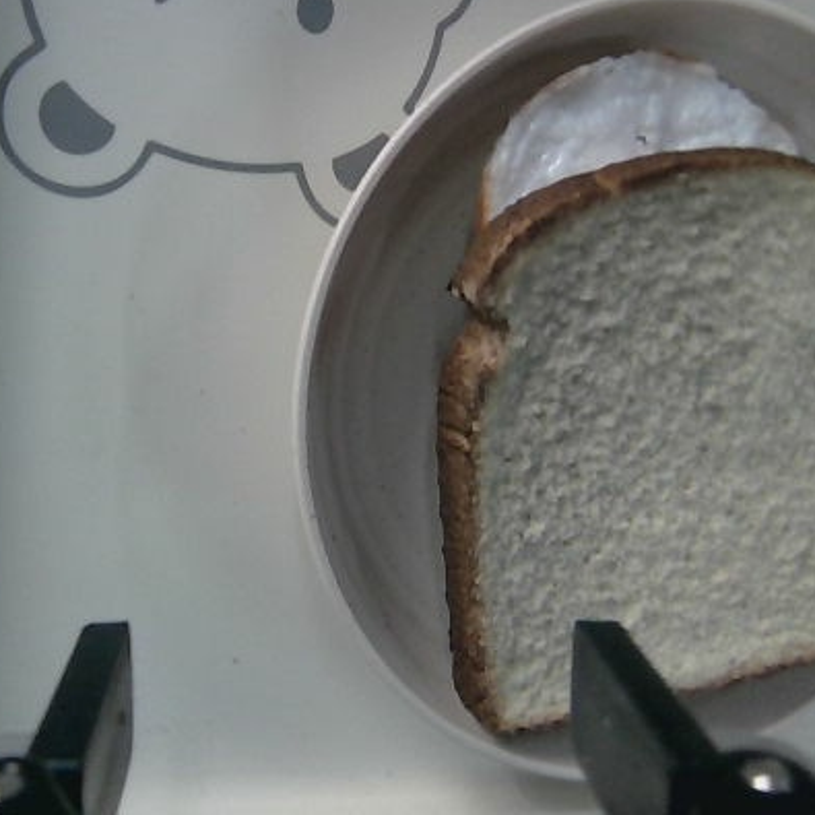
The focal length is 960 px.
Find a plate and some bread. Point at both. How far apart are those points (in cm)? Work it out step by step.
Plate: pixel (382, 318), depth ≈ 22.1 cm
Bread: pixel (667, 370), depth ≈ 21.4 cm
Difference across the image ≈ 6.4 cm
Depth difference = 22.1 - 21.4 = 0.7 cm
Distance = √(difference across the image² + depth difference²) = √(6.4² + 0.7²) = 6.4 cm
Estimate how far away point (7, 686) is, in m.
0.216
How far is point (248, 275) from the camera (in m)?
0.217
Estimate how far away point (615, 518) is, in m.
0.216
